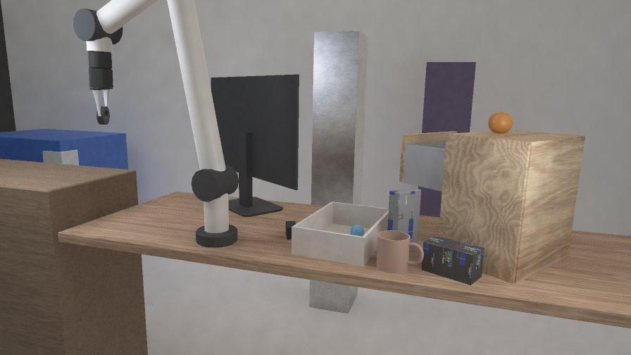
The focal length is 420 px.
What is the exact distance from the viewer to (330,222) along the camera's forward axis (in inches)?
54.08

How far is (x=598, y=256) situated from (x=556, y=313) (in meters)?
0.391

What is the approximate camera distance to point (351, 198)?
2.307m

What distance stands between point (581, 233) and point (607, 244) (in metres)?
0.103

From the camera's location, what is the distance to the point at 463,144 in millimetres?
1040

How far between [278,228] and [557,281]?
0.773m

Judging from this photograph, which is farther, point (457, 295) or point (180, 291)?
point (180, 291)

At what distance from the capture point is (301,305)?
8.292ft

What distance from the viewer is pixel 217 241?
1.159 metres

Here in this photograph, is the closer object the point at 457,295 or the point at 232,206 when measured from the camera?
the point at 457,295

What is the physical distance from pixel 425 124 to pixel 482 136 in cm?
181.0

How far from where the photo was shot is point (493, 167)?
3.225 feet

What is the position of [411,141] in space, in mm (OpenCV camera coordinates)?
(280, -103, 1230)

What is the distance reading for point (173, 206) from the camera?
1.580 metres

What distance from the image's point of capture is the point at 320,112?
2.273 meters

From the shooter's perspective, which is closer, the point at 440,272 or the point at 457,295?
the point at 457,295

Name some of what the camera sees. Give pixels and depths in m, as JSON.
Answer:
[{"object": "monitor", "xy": [258, 134], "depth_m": 1.472}, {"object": "box", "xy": [453, 259], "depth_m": 0.982}]

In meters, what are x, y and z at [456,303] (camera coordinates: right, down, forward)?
(0.862, 0.772, 2.582)
